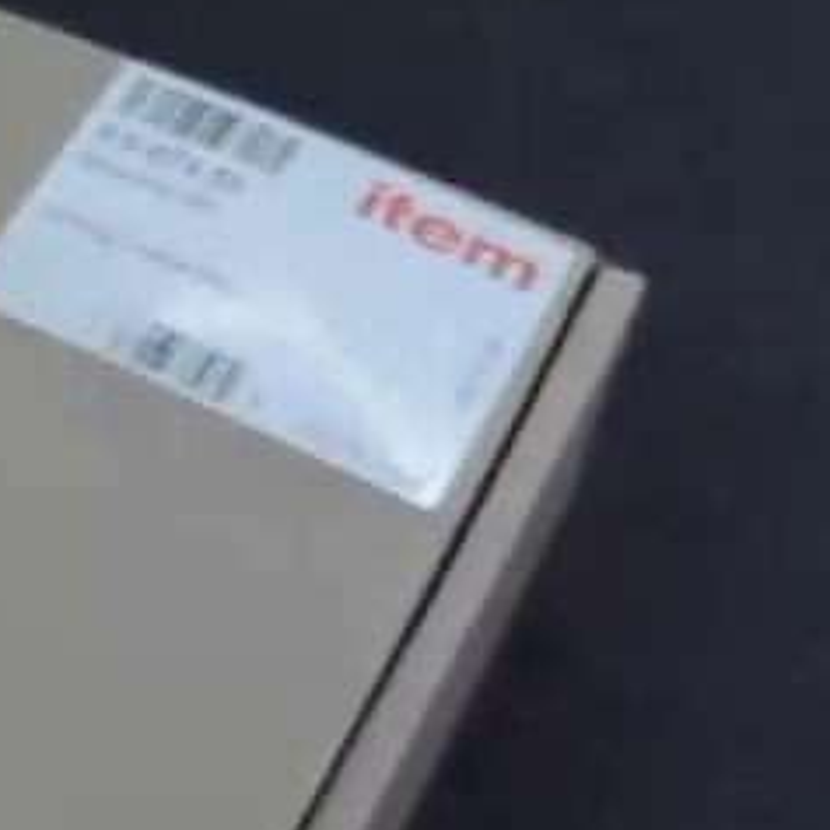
Measured along its longest side, the white label is about 68 millimeters.
